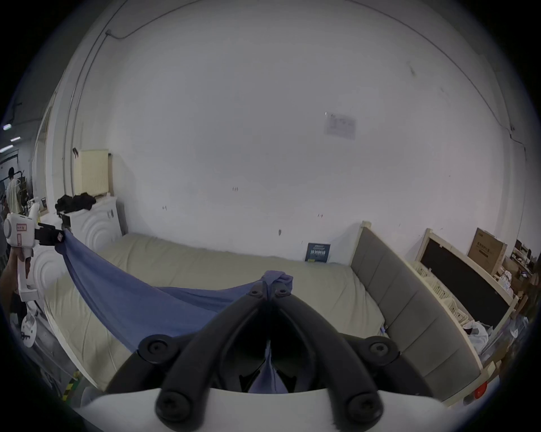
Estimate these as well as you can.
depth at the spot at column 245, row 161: 1.03 meters
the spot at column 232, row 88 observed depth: 0.87 meters
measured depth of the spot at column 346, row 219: 1.10 meters
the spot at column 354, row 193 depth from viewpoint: 1.04 meters
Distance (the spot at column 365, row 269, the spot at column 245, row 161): 1.05 meters
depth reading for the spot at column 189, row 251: 1.09 meters
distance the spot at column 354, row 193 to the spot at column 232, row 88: 1.15 meters
